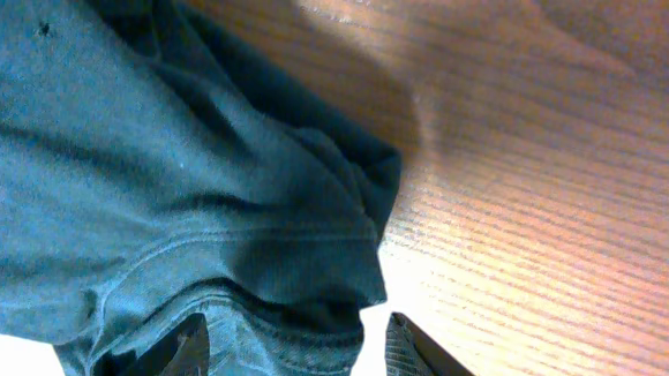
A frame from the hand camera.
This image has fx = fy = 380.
1. Tell me which way, left or right, the TCP should go for the fabric at <159, 190>.
Left
2. Please estimate how far the fabric at <159, 190> lies ahead of the gripper tips along its pointing axis.
0.036 m
